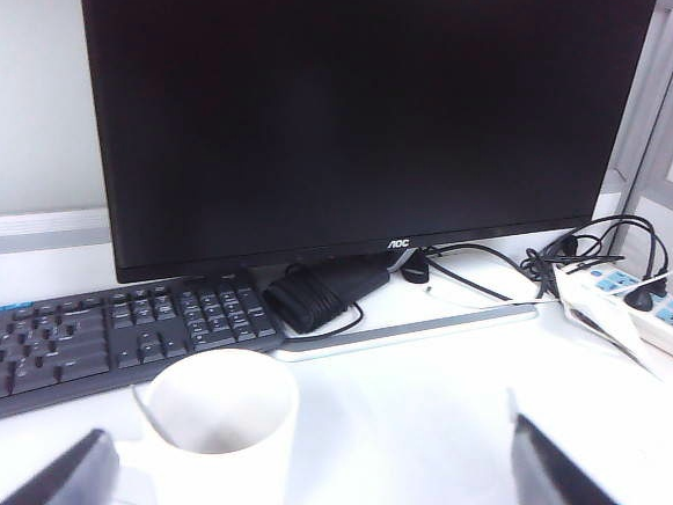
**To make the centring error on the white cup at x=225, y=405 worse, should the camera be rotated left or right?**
Right

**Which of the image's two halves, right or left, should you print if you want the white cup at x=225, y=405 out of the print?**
Right

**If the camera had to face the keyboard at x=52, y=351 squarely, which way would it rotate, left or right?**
Left

